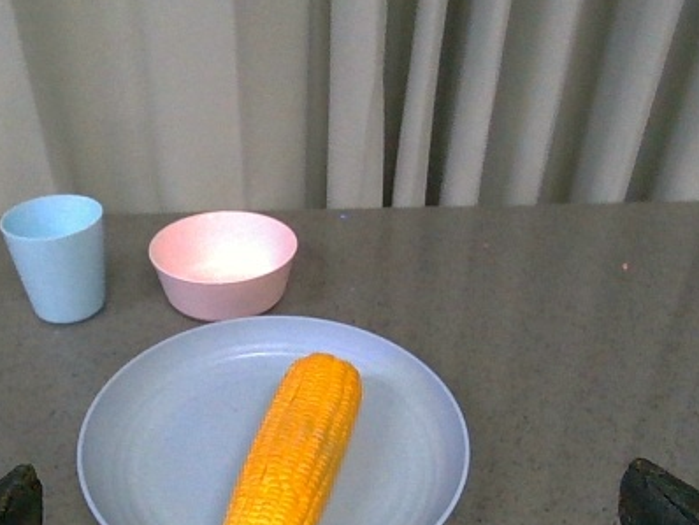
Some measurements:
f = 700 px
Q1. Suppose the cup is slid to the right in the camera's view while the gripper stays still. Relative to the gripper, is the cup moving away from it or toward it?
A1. Toward it

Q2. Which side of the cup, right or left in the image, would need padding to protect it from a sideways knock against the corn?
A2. Right

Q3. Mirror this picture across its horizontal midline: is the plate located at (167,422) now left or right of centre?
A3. Left

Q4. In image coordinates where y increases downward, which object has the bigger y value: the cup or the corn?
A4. The corn

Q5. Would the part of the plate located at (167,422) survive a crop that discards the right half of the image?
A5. Yes

